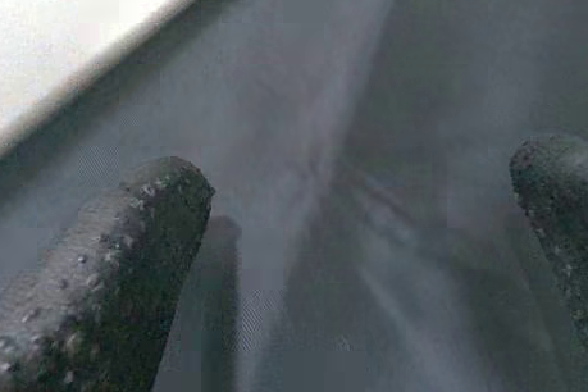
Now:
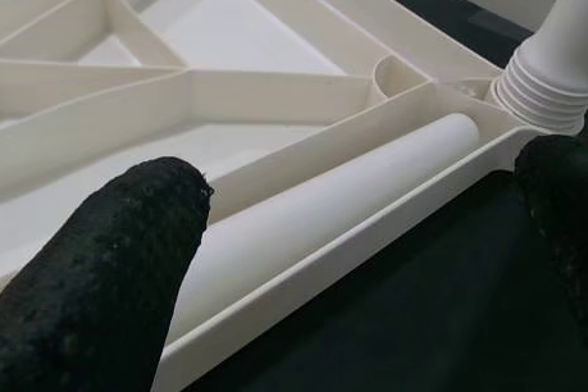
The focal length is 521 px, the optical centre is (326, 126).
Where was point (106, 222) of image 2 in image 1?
on the gripper
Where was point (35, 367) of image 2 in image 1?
on the gripper
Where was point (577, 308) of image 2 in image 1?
on the gripper
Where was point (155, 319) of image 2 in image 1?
on the gripper
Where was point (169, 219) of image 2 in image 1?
on the gripper
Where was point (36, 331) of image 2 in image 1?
on the gripper
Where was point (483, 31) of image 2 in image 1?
out of view
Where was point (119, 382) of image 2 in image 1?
on the gripper
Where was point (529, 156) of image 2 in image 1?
on the gripper
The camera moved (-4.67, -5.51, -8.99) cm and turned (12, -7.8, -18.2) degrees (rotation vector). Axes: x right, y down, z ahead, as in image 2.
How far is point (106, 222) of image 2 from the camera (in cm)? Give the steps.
In image 1: it moves with the camera, so can't triangulate
Depth ≈ 7.0 cm
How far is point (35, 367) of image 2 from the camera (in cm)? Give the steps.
In image 1: it moves with the camera, so can't triangulate
Depth ≈ 5.3 cm
